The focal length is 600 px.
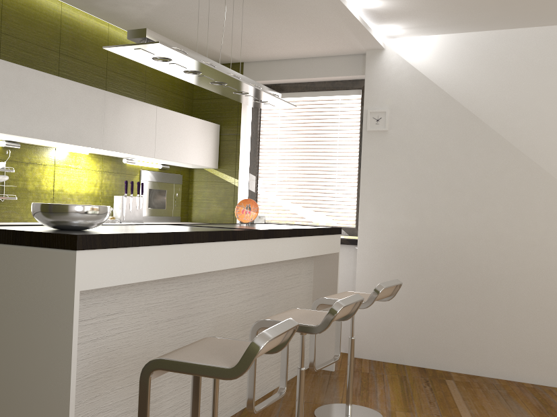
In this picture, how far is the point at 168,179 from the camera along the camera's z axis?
18.5 feet

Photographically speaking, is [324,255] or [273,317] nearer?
[273,317]

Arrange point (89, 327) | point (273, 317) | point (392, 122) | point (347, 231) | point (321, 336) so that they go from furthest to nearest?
point (347, 231)
point (392, 122)
point (321, 336)
point (273, 317)
point (89, 327)

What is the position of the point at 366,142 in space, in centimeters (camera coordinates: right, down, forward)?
(76, -57, 518)

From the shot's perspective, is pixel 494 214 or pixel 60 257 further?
pixel 494 214

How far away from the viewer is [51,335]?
2.07m

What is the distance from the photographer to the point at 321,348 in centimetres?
474

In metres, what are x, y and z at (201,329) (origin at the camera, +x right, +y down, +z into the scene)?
(-0.41, 0.66, 3.21)

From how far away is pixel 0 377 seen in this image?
7.08 feet

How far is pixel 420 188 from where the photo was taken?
499cm

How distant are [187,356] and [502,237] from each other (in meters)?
3.42

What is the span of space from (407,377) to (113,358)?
2768 mm

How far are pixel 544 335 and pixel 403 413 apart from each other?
4.98ft

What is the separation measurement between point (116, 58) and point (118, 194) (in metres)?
1.13

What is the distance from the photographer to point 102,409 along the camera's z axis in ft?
8.18

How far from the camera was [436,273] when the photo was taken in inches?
194

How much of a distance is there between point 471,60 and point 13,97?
3442mm

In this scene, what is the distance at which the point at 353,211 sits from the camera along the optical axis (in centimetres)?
554

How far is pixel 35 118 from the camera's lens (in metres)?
3.73

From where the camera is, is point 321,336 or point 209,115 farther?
point 209,115

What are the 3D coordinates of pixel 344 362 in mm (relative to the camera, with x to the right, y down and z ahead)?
(551, 1288, 5003)

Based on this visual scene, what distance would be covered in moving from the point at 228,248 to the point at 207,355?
3.40ft

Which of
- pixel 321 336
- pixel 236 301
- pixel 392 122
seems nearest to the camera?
pixel 236 301
